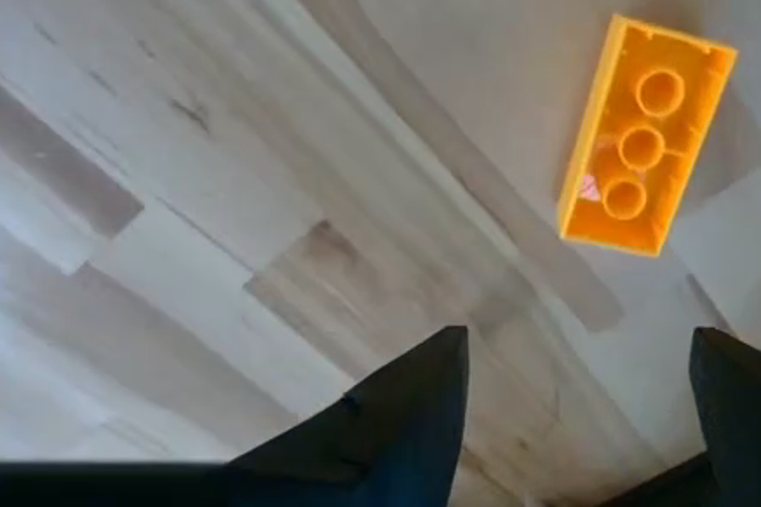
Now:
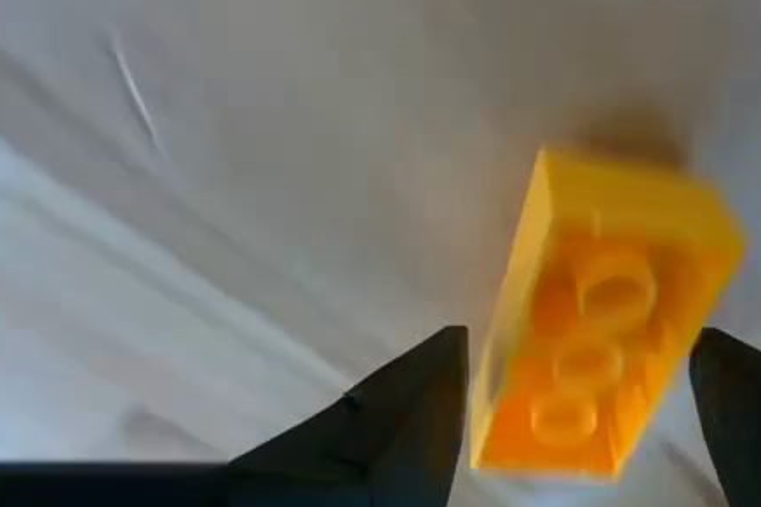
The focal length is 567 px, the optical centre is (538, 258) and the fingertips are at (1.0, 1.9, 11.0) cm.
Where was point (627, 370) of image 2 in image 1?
[666, 159]
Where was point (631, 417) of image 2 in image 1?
[668, 200]
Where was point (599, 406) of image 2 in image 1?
[648, 188]
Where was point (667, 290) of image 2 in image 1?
[691, 92]
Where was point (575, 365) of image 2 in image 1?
[632, 148]
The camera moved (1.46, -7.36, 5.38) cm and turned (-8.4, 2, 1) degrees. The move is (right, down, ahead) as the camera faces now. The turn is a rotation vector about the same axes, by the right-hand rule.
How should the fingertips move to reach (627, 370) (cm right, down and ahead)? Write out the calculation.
In image 1: (666, 159)
Lens distortion: small
Without the rotation = (666, 159) rotated by (8.4, -2, -1) degrees = (647, 69)
Disparity in y = 69 - 370 = -301 px
Pixels from centre = 69 - 258 = -189 px
Depth = (focal length * move down - pixels from centre * move ahead) / disparity = (567 * (-7.36) - (-189) * 5.38) / (-301) = (-4173.12 - (-1016.82)) / (-301) = -3156.3 / (-301) = 10.5 cm
Right of the camera = (x - centre x) * depth / focal length = (627 - 538) * 10.5 / 567 = 1.6 cm
Down from the camera = (y - centre y) * depth / focal length = (370 - 258) * 10.5 / 567 = 2.1 cm
From the fingertips = (right, down, depth) - fingertips = (1.6, 2.1, 10.5) - (1.0, 1.9, 11.0) = (0.6, 0.2, -0.5) cm
Is that point where the fingertips would close? yes
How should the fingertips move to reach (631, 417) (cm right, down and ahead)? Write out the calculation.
In image 1: (668, 200)
Lens distortion: small
Without the rotation = (668, 200) rotated by (8.4, -2, -1) degrees = (649, 113)
Disparity in y = 113 - 417 = -304 px
Pixels from centre = 113 - 258 = -145 px
Depth = (focal length * move down - pixels from centre * move ahead) / disparity = (567 * (-7.36) - (-145) * 5.38) / (-304) = (-4173.12 - (-780.1)) / (-304) = -3393.02 / (-304) = 11.2 cm
Right of the camera = (x - centre x) * depth / focal length = (631 - 538) * 11.2 / 567 = 1.8 cm
Down from the camera = (y - centre y) * depth / focal length = (417 - 258) * 11.2 / 567 = 3.1 cm
From the fingertips = (right, down, depth) - fingertips = (1.8, 3.1, 11.2) - (1.0, 1.9, 11.0) = (0.8, 1.2, 0.2) cm
Is that point where the fingertips would close? maybe
